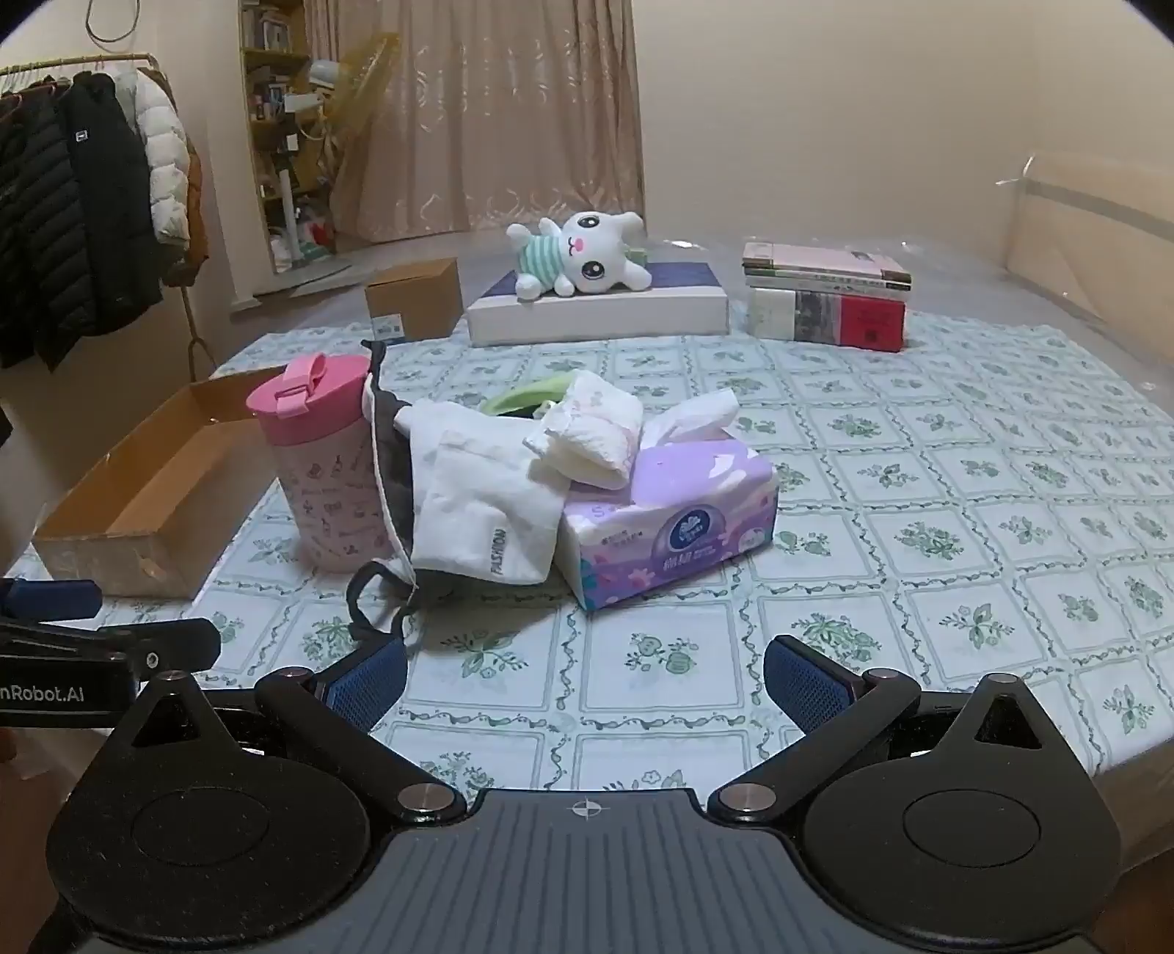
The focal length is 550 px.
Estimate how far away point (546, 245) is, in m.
0.687
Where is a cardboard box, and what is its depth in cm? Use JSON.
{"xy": [124, 505], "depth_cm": 45.5}
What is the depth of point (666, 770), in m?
0.237
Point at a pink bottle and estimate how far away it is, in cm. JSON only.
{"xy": [312, 419], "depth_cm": 30.9}
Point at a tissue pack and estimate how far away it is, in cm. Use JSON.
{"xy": [698, 505], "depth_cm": 30.7}
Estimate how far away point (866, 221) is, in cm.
131.9
